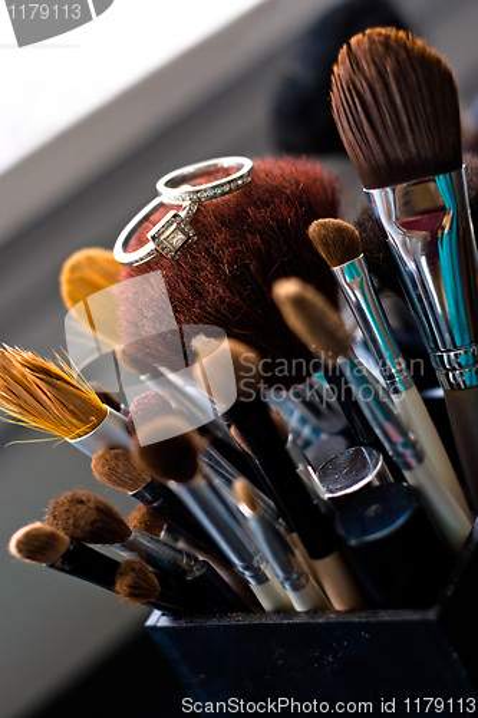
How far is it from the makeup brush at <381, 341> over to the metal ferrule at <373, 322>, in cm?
About 0.4 centimeters.
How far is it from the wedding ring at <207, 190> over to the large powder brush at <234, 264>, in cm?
About 1.8 centimeters.
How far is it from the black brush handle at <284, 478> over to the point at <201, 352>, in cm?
About 3.0 centimeters.
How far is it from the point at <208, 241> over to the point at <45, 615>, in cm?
About 13.7 centimeters.
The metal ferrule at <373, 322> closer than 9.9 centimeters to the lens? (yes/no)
No.
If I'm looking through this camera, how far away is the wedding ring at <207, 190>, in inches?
About 9.6 inches.
